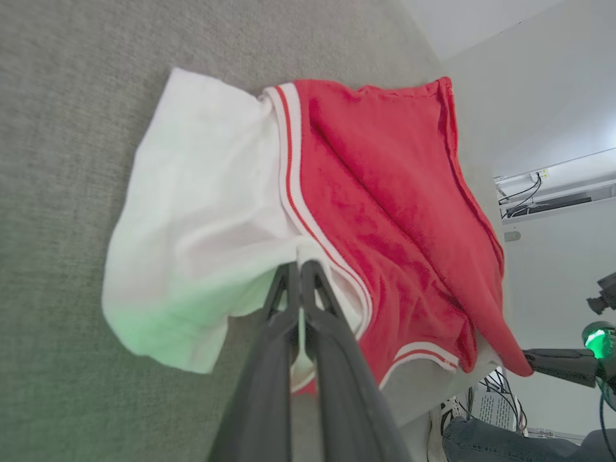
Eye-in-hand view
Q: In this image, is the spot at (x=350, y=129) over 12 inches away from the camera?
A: Nope.
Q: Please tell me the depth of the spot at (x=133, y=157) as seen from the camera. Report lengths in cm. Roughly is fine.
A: 12 centimetres.
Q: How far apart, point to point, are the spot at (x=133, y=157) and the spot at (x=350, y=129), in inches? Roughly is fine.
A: 5 inches.
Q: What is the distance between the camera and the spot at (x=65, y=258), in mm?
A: 102 millimetres.
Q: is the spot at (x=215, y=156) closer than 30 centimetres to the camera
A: Yep.
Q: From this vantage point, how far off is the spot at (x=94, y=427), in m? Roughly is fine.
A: 0.11 metres.
